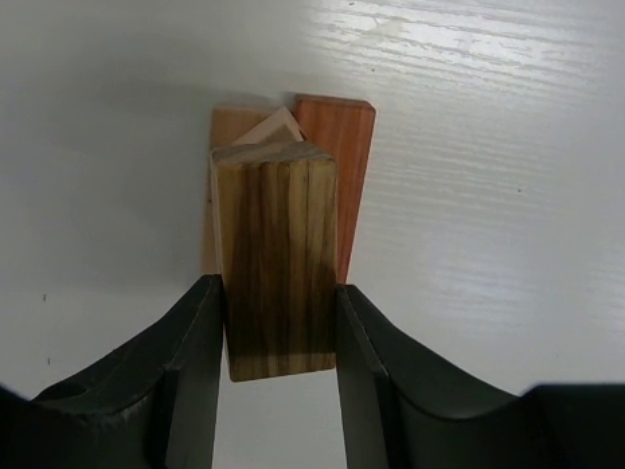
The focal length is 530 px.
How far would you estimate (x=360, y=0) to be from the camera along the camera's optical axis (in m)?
0.189

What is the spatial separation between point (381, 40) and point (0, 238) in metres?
0.176

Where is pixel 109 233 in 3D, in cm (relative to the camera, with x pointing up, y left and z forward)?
(0.1, 8.6, 21.9)

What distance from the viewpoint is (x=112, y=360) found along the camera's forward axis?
8.7cm

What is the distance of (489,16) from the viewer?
0.639 ft

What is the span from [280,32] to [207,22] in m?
0.027

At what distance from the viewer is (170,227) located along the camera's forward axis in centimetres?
22.0

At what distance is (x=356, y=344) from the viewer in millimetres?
100

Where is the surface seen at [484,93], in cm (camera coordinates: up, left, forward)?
(5.5, -6.7, 20.6)

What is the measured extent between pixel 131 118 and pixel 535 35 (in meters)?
0.157

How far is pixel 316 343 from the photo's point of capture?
0.140m

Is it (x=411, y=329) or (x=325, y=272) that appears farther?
(x=411, y=329)

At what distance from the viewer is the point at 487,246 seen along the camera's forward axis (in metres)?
0.233

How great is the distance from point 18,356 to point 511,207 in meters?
0.232

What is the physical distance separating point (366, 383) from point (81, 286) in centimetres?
17.8

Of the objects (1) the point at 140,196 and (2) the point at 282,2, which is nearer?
(2) the point at 282,2

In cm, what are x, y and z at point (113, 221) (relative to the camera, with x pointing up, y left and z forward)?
(0.6, 8.3, 21.7)

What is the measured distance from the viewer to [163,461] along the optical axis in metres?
0.072

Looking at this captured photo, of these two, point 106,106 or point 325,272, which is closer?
point 325,272

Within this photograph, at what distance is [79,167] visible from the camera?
0.207 metres

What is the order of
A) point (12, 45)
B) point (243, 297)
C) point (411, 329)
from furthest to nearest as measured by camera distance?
point (411, 329), point (12, 45), point (243, 297)

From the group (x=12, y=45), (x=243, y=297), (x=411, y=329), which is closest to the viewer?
(x=243, y=297)

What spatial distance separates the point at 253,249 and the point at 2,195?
5.53 inches
